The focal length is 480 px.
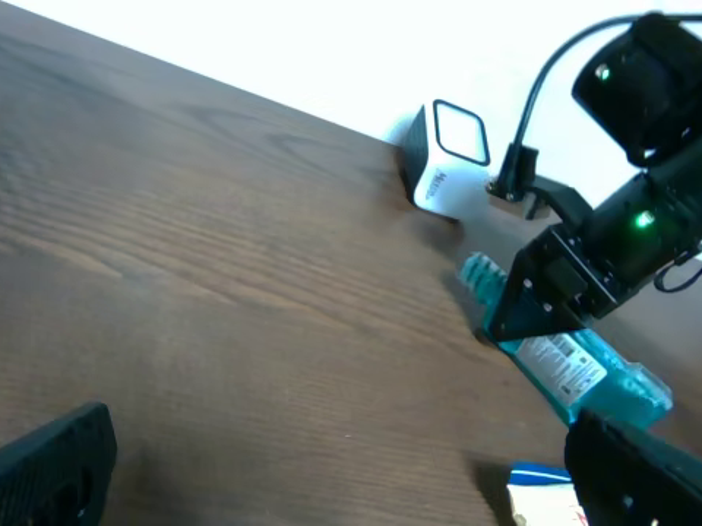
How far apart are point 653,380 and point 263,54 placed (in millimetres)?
497

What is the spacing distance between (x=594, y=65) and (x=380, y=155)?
31.4 centimetres

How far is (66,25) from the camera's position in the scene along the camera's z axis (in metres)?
0.500

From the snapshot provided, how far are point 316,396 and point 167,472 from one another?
0.316 ft

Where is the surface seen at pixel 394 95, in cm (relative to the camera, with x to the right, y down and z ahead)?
(5.3, -20.8, 59.2)

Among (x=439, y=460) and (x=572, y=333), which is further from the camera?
(x=572, y=333)

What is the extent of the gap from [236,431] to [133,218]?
175mm

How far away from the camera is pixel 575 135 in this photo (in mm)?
651

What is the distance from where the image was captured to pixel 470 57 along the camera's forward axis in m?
0.573

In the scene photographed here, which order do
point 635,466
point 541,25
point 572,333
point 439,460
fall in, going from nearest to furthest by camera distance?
point 635,466, point 439,460, point 572,333, point 541,25

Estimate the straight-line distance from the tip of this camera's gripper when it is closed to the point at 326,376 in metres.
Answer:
0.212

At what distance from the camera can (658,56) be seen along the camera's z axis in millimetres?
277

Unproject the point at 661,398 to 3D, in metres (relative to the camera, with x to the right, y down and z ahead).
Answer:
(0.210, 0.091, 0.324)

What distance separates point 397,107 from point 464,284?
0.879 ft

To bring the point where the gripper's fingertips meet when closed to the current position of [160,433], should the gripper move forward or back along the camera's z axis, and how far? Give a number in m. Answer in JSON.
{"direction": "forward", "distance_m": 0.138}

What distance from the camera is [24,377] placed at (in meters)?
0.224

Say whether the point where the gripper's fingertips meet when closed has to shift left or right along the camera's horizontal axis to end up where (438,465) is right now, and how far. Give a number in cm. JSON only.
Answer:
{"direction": "right", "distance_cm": 5.7}

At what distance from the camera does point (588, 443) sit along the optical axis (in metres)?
0.089

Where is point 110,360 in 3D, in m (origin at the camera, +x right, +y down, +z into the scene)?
(-0.129, 0.052, 0.249)

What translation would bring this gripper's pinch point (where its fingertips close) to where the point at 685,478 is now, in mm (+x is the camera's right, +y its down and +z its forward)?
(50, -4, -28)

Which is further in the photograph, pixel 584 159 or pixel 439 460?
pixel 584 159

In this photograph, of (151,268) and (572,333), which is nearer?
(151,268)

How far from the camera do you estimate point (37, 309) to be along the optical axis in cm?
25.2

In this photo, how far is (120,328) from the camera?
10.46 inches

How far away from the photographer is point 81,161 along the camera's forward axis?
0.353m

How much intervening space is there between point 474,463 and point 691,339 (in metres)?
0.432

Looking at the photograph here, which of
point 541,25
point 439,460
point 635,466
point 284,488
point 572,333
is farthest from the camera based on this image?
point 541,25
